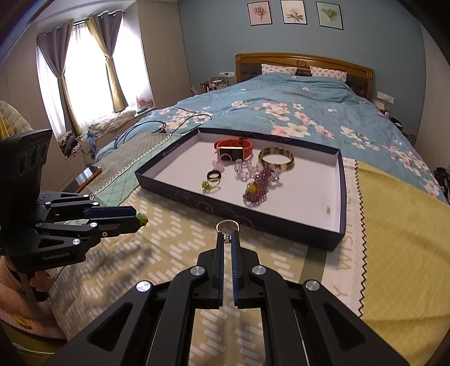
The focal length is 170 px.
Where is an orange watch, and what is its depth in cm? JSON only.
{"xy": [236, 147], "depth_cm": 27.9}
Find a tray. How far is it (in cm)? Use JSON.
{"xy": [305, 210], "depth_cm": 20.0}
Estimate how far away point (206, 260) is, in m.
0.092
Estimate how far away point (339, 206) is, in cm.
18.3
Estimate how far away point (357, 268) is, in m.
0.129
